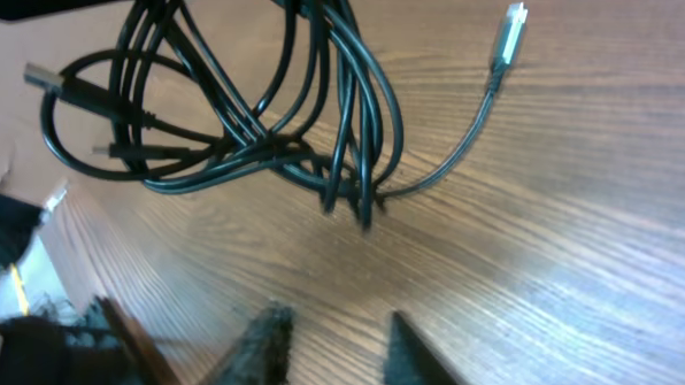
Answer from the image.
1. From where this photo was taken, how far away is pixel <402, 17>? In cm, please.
47.7 cm
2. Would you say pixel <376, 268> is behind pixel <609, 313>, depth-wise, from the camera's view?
Yes
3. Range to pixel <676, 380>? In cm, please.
22.1 cm
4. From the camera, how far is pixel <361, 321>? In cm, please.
34.1 cm
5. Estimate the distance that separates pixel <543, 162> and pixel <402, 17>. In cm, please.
27.4 cm
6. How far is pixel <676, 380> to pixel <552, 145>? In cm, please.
18.0 cm
